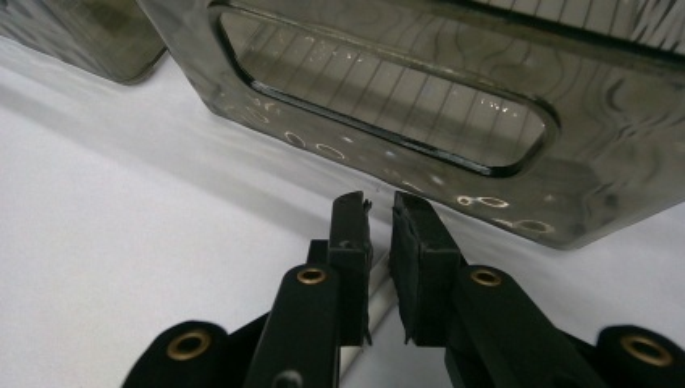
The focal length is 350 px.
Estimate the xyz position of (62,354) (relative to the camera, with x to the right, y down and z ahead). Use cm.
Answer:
(-8.9, 5.1, 11.2)

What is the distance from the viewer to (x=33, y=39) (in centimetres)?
15.3

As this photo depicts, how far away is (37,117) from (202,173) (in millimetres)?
83

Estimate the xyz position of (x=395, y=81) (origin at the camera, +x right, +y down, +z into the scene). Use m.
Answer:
(0.022, -0.046, 0.144)

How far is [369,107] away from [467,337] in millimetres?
99

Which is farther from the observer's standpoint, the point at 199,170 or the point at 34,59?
the point at 34,59

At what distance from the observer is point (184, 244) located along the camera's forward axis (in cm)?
12.3

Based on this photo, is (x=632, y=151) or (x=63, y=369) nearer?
(x=632, y=151)

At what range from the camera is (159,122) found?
0.473 feet

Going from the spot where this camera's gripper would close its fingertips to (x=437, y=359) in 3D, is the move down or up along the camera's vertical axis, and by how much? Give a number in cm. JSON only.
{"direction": "down", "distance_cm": 4.2}

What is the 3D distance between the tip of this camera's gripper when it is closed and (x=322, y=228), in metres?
0.019

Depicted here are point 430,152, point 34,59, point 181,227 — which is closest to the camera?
point 430,152

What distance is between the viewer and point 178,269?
0.120 metres

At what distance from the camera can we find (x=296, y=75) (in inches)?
5.86

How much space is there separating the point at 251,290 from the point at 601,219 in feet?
0.337

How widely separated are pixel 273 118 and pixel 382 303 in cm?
7.0

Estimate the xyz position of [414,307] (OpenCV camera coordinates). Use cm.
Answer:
(1.5, 2.3, 7.1)

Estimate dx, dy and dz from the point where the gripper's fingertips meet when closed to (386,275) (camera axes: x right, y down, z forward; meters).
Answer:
(0.003, 0.016, -0.016)

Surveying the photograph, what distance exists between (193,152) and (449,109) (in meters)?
0.102

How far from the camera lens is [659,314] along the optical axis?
105 millimetres

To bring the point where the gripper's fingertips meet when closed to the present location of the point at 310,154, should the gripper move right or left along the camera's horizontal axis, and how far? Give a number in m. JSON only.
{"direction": "left", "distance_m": 0.021}

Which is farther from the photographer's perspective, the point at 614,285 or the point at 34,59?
the point at 34,59

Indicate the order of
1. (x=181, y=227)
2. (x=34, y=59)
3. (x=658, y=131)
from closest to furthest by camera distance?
(x=658, y=131) < (x=181, y=227) < (x=34, y=59)

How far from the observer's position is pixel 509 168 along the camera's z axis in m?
0.088

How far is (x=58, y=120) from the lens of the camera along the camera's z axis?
0.488 ft

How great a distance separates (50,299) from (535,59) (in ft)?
0.513

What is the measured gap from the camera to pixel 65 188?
0.444 ft
